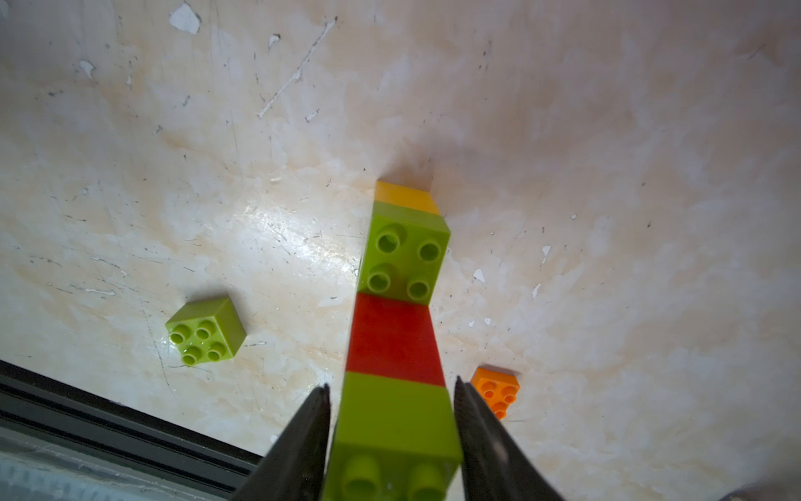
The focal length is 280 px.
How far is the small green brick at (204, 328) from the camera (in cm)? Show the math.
Actual span ~ 3.7 cm
Edge pixels: (196, 302), (216, 361)
Span in pixels = sqrt((216 - 196)**2 + (361 - 302)**2) = 62 px
Distance = focal length * actual span / span in pixels = 280 * 3.7 / 62 = 16.7 cm
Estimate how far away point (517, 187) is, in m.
0.162
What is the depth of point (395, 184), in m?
0.160
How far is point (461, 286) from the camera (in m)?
0.186
